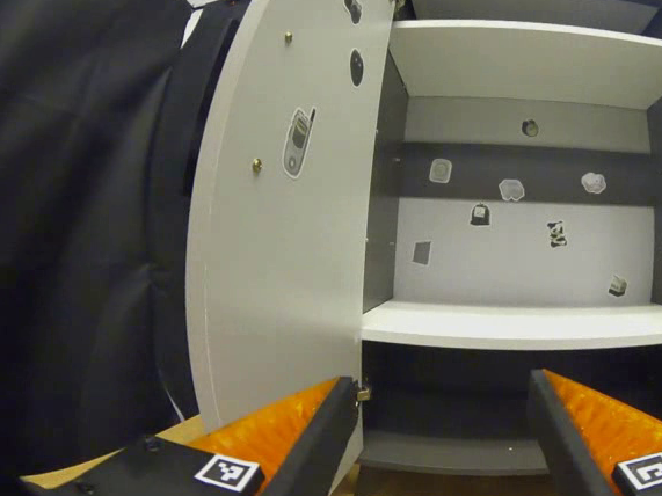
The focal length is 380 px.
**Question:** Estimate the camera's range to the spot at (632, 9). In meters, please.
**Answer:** About 0.378 meters.

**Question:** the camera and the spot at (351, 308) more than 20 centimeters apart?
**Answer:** Yes.

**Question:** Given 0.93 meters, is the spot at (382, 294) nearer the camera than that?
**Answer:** Yes.

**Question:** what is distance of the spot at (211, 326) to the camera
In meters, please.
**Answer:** About 0.186 meters.

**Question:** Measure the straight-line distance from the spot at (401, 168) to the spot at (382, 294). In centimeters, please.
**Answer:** About 28.1 centimeters.

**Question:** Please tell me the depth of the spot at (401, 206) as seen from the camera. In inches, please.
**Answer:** About 27.9 inches.

